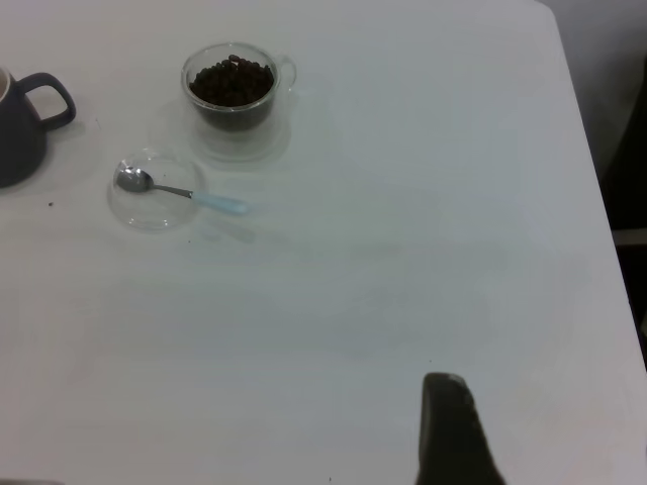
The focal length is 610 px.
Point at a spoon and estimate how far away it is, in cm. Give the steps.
Location: (133, 179)
Edges: (118, 176), (246, 204)
Span in the image = sqrt((246 - 118)^2 + (204 - 176)^2) = 131 px
True span ≈ 12.1 cm
Distance = focal length * true span / span in the image = 610 * 12.1 / 131 = 56.3 cm
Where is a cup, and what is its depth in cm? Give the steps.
Location: (239, 118)
Edges: (182, 70), (275, 100)
Span in the image = sqrt((275 - 182)^2 + (100 - 70)^2) = 98 px
True span ≈ 8.7 cm
Distance = focal length * true span / span in the image = 610 * 8.7 / 98 = 54.2 cm
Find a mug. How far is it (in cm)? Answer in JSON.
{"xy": [23, 130], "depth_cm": 53.8}
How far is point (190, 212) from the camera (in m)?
0.56
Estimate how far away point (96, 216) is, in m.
0.55
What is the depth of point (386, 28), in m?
0.70
